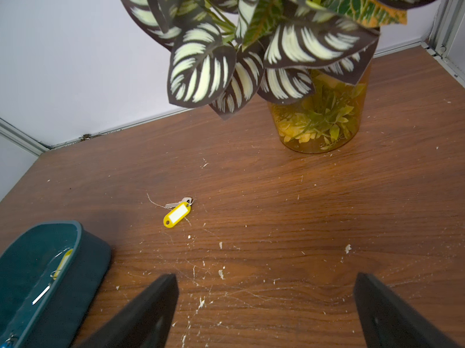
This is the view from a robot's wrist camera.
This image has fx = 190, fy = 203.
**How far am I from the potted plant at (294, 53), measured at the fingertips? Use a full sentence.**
The potted plant at (294, 53) lies roughly 11.6 cm from the fingertips.

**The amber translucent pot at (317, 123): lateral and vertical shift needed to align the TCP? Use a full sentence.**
Getting the TCP in line with the amber translucent pot at (317, 123) takes 7.6 cm right and 2.6 cm up.

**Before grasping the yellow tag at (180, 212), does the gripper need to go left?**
Yes

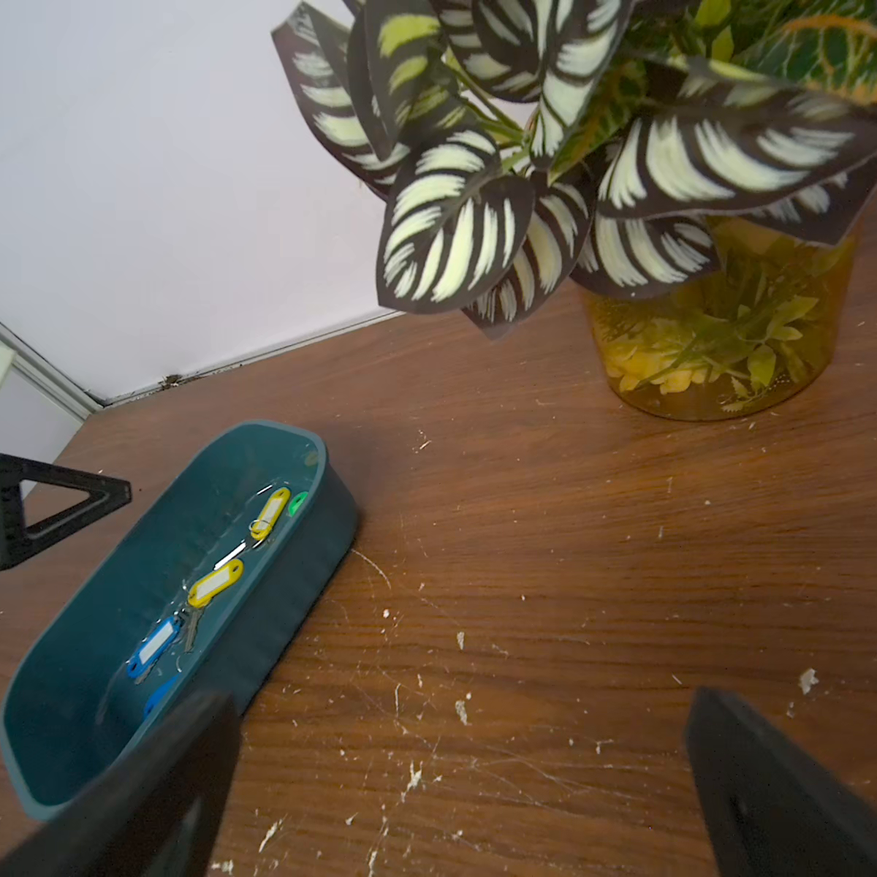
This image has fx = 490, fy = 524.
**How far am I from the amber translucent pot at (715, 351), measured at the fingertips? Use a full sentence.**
The amber translucent pot at (715, 351) lies roughly 24.9 cm from the fingertips.

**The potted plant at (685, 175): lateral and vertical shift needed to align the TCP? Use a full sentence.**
Getting the TCP in line with the potted plant at (685, 175) takes 5.1 cm right and 8.9 cm up.

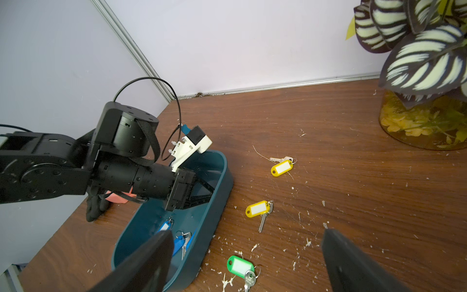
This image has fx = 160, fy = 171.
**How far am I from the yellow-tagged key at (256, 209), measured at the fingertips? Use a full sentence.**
The yellow-tagged key at (256, 209) lies roughly 23.5 cm from the fingertips.

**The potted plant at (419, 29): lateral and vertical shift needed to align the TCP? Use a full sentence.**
Getting the TCP in line with the potted plant at (419, 29) takes 14.0 cm right and 10.9 cm up.

